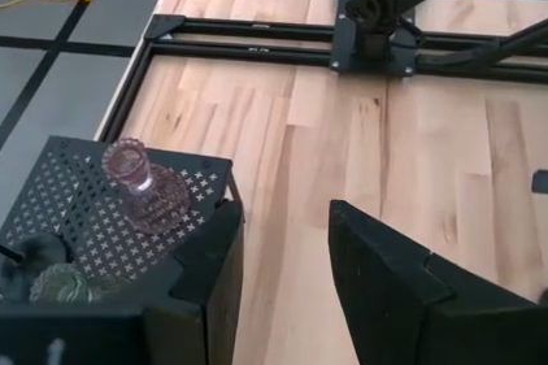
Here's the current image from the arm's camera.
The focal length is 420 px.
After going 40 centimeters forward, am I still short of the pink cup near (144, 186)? No.
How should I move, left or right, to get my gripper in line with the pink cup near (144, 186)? Going by the photo, left.
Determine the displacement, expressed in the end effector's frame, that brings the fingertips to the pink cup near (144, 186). Move the gripper 10.3 centimeters left, 9.9 centimeters down and 23.6 centimeters forward.
